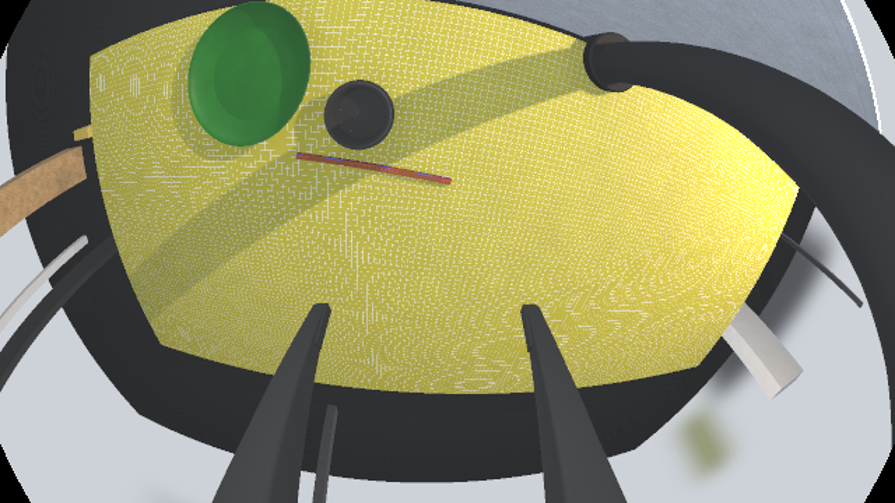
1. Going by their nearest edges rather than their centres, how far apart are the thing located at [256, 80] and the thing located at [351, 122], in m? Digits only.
0.032
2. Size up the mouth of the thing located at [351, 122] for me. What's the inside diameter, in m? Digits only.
0.082
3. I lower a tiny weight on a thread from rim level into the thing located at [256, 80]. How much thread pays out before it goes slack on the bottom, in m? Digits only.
0.023
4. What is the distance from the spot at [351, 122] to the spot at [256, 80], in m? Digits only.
0.156
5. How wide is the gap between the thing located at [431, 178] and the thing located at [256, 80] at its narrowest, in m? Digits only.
0.042
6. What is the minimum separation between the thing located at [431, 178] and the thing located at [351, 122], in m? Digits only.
0.026
